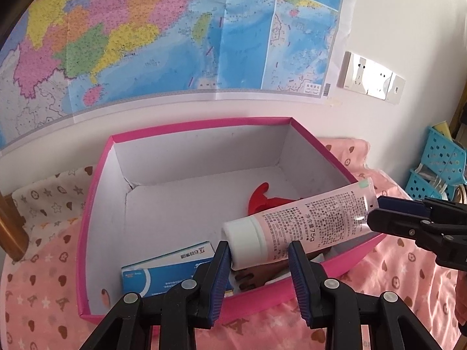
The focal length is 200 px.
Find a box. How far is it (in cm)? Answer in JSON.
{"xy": [166, 185], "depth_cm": 30.9}
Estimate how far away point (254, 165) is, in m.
0.370
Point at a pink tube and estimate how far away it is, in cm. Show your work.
Position in the image: (323, 221)
Opposite edges: (295, 201), (310, 251)
Span in the image = sqrt((310 - 295)^2 + (251 - 201)^2) = 52 px
True span ≈ 3.9 cm
Distance = focal length * true span / span in the image = 200 * 3.9 / 52 = 15.0 cm
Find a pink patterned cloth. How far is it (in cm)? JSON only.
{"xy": [266, 349], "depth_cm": 16.6}
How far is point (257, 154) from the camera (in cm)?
35.3
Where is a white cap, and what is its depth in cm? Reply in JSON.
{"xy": [247, 253], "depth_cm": 11.5}
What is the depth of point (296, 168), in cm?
33.7
